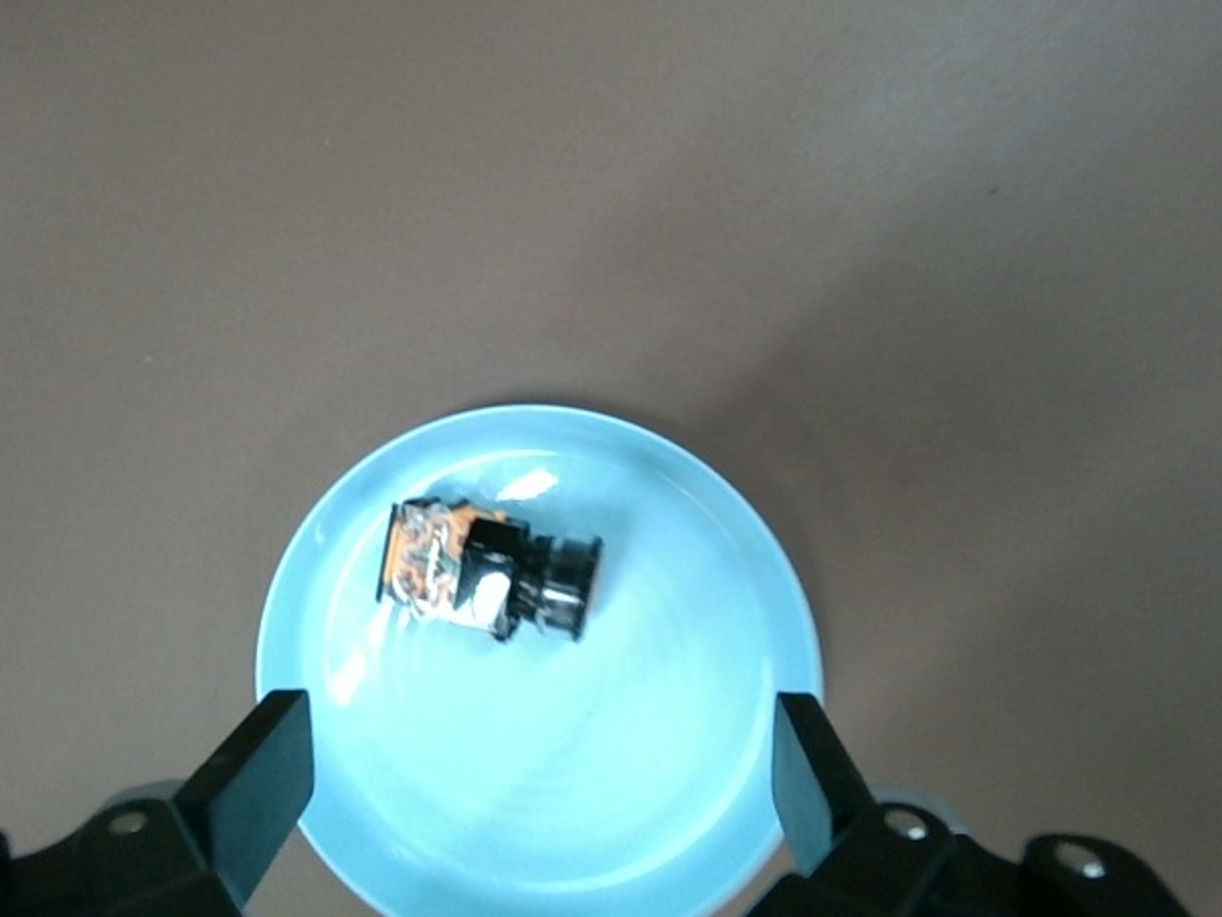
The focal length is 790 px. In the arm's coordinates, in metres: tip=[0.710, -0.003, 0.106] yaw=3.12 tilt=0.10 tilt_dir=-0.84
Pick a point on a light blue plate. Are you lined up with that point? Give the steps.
Light blue plate: pixel (686, 794)
Where the gripper would land: (576, 637)
Gap right in the picture ≈ 0.034 m
Gap up in the picture ≈ -0.059 m
Picture right, in the arm's axes = (cos(yaw), sin(yaw)) = (cos(3.12), sin(3.12)) = (-1.000, 0.022)
Picture up, in the arm's axes = (-sin(yaw), cos(yaw)) = (-0.022, -1.000)
Move = gap right × picture right + gap up × picture up = 0.034 × (-1.000, 0.022) + (-0.059) × (-0.022, -1.000) = (-0.033, 0.060) m
Target = tip + move = (0.710, -0.003) + (-0.033, 0.060) = (0.677, 0.057) m
Length of the move = √((-0.033)² + 0.060²) = 0.068 m
Lined up (within 0.02 m)? 0.068 ≥ 0.02, so no
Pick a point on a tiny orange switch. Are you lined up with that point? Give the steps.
Tiny orange switch: pixel (490, 571)
Where the gripper would land: (576, 637)
Gap right in the picture ≈ -0.026 m
Gap up in the picture ≈ 0.021 m
Picture right, in the arm's axes = (cos(yaw), sin(yaw)) = (cos(3.12), sin(3.12)) = (-1.000, 0.022)
Picture up, in the arm's axes = (-sin(yaw), cos(yaw)) = (-0.022, -1.000)
Move = gap right × picture right + gap up × picture up = -0.026 × (-1.000, 0.022) + 0.021 × (-0.022, -1.000) = (0.026, -0.022) m
Target = tip + move = (0.710, -0.003) + (0.026, -0.022) = (0.736, -0.025) m
Length of the move = √(0.026² + (-0.022)²) = 0.034 m
Lined up (within 0.02 m)? 0.034 ≥ 0.02, so no
